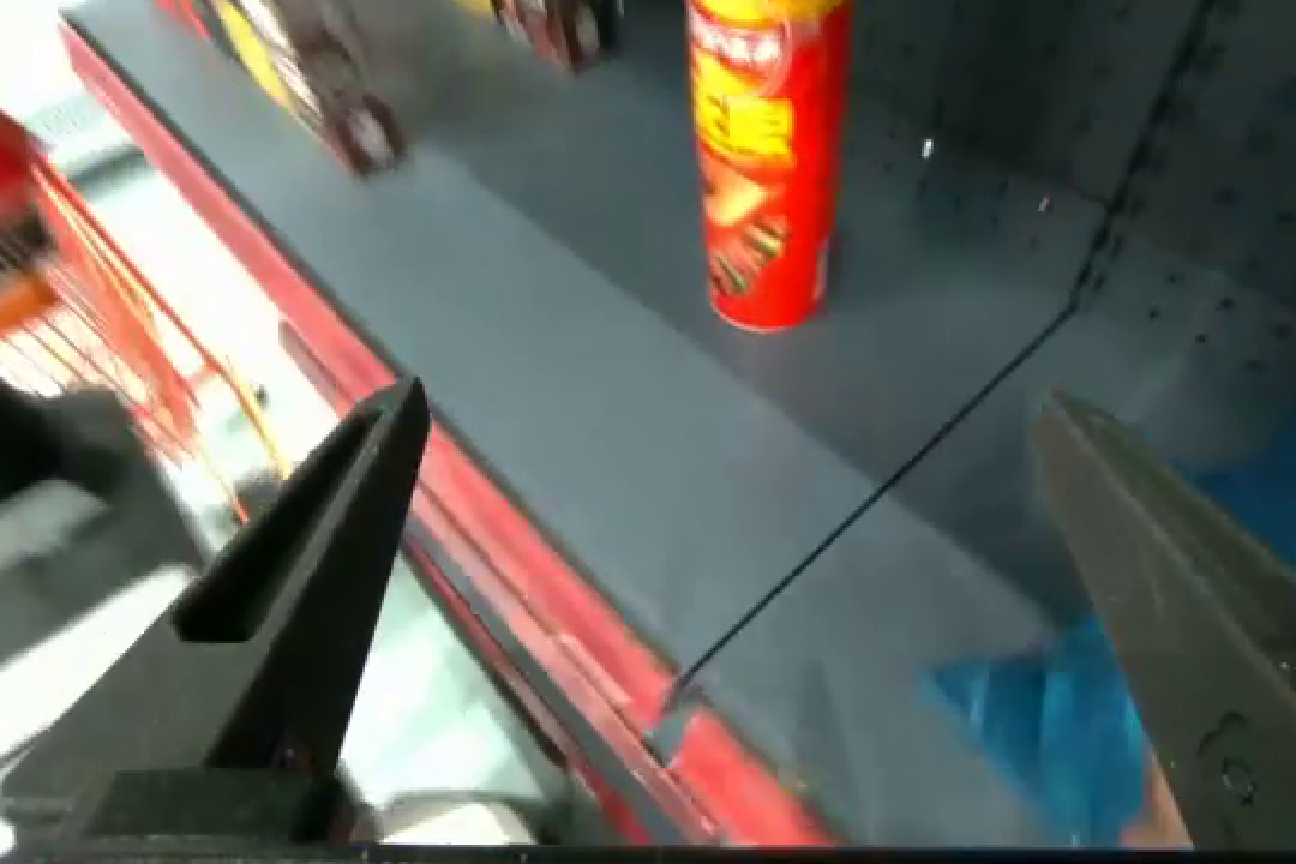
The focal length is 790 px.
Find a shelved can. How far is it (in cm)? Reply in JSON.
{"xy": [769, 44], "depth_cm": 32.0}
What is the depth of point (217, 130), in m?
0.619
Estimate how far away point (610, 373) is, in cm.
43.1
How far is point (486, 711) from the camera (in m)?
1.209
